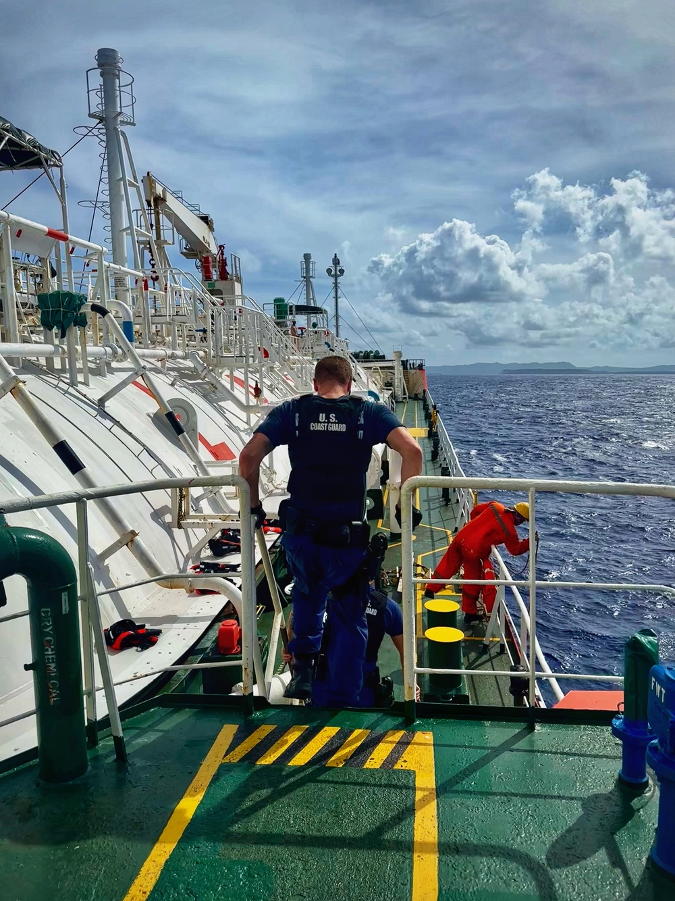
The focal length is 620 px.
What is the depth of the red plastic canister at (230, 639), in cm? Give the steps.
Endpoints: (229, 619), (229, 655)
True span: about 31.6 cm
Span in pixels = 655 - 619 = 36 px
Depth = focal length * true span / span in pixels = 620 * 31.6 / 36 = 544.2 cm
